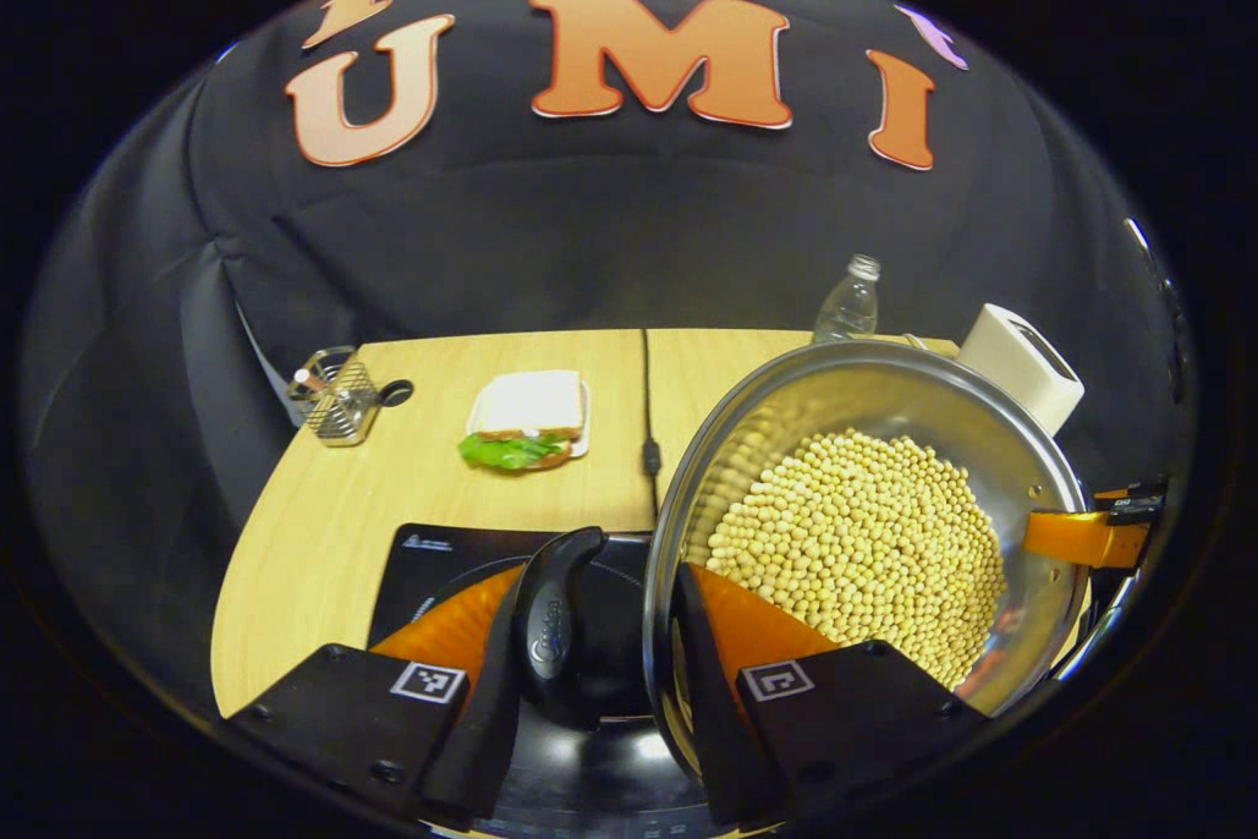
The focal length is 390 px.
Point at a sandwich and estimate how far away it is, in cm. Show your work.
Location: (527, 418)
Edge pixels: (470, 420), (583, 420)
Size in pixels = 583 - 470 = 113 px
Real size ~ 11.7 cm
Distance = focal length * real size / size in pixels = 390 * 11.7 / 113 = 40.4 cm
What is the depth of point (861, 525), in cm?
16.8
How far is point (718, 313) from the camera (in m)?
0.573
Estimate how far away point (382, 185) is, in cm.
41.3
